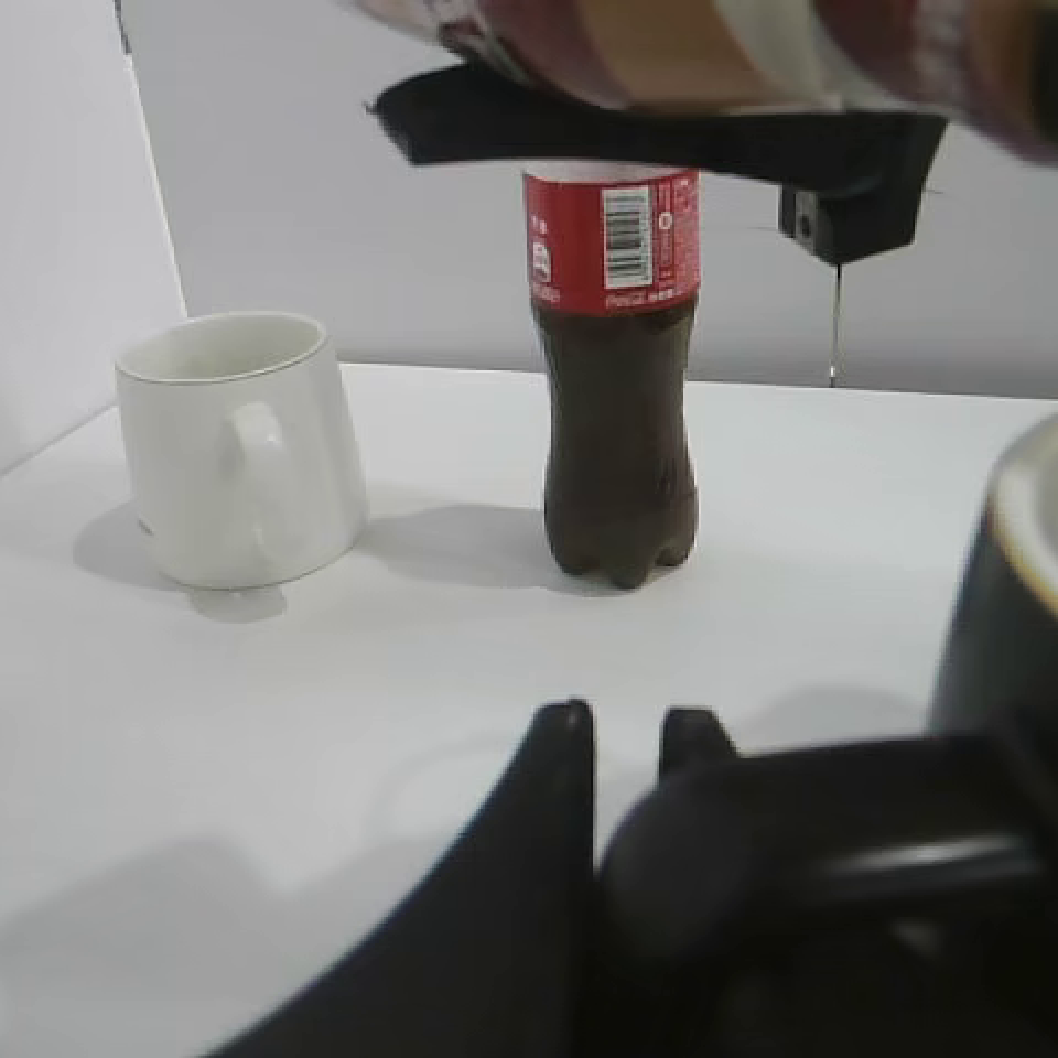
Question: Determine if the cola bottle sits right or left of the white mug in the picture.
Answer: Right.

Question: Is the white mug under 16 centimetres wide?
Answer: Yes.

